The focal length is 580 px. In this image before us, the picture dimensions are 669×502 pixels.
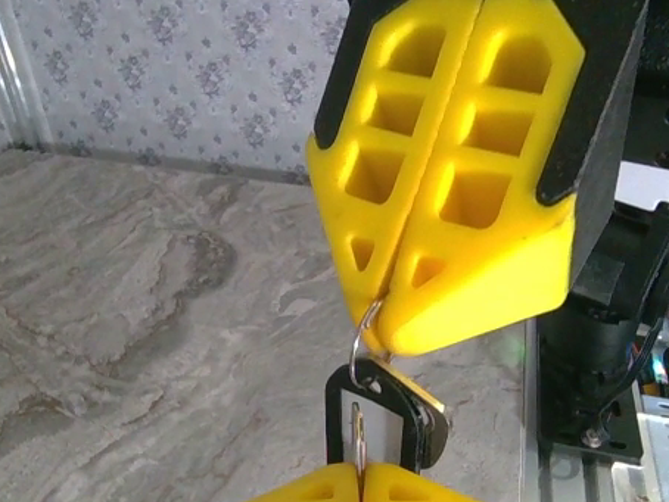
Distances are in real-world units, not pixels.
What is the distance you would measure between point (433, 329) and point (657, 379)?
17.39 inches

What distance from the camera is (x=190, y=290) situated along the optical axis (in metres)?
0.551

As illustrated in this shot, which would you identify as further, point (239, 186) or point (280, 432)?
point (239, 186)

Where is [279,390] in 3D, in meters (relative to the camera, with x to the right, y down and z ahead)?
(-0.043, 0.108, 0.443)

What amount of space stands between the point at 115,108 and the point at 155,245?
325mm

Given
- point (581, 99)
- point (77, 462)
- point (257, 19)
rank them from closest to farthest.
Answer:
point (581, 99) < point (77, 462) < point (257, 19)

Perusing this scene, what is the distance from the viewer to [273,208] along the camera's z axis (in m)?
0.684

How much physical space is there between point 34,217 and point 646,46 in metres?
0.681

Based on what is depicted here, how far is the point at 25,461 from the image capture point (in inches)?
15.36

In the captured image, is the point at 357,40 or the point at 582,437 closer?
the point at 357,40

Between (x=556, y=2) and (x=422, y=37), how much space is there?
0.024m

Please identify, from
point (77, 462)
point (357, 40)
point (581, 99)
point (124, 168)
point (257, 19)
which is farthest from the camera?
point (124, 168)

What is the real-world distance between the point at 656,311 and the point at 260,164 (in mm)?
581

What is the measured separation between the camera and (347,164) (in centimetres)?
10.7

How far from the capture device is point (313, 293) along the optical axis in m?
0.548

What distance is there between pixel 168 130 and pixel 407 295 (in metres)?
0.805

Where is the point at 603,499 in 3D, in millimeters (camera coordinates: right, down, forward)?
(175, 162, 362)

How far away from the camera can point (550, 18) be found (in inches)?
3.75

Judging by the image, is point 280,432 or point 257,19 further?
point 257,19

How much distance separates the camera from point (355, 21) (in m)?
0.112

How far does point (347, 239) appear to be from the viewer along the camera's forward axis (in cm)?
10.4

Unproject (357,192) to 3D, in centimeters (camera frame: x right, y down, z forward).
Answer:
(0.4, -1.1, 11.0)

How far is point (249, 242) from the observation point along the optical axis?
62.1 centimetres
